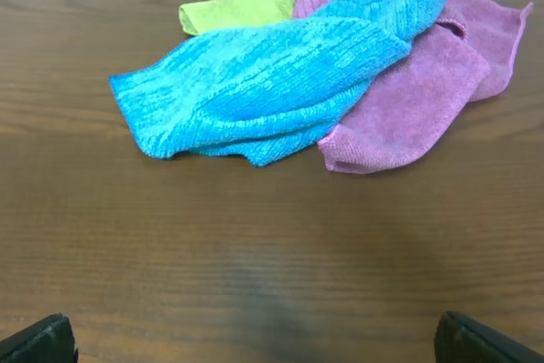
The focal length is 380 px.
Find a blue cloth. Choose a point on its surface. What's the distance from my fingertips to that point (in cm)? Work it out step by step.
Where the fingertips would meet: at (248, 343), depth ≈ 9.5 cm
Blue cloth: at (254, 88), depth ≈ 26.7 cm
Forward = object depth - fingertip depth = 26.7 - 9.5 = 17.2 cm
Right of the fingertips ≈ 0.4 cm
Down from the fingertips ≈ -11.9 cm
Total distance = √(forward² + right² + down²) = √(17.2² + 0.4² + (-11.9)²) = 20.9 cm
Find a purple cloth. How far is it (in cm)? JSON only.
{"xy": [455, 70], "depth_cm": 32.0}
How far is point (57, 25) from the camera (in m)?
0.41
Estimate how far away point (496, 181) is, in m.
0.28
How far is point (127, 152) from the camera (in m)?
0.29
